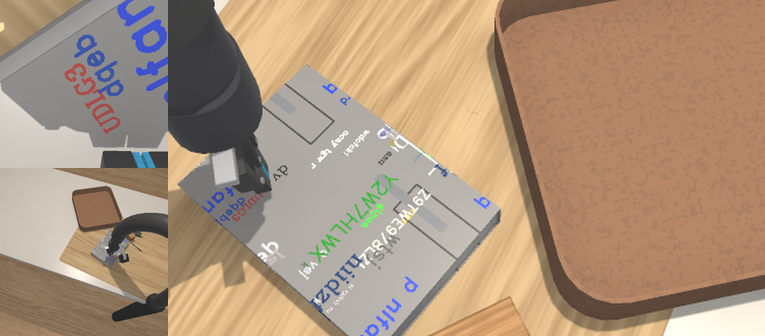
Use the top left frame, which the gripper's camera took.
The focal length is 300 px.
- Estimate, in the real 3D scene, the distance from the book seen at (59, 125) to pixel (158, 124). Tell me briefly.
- 3.1 centimeters or so.
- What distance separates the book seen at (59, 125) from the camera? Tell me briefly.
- Depth: 9.2 centimeters.
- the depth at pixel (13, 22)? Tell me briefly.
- 10.2 centimeters.
